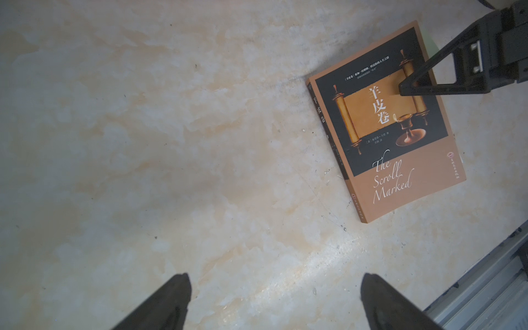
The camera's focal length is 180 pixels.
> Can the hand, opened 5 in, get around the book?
No.
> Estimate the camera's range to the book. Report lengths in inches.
9.9 in.
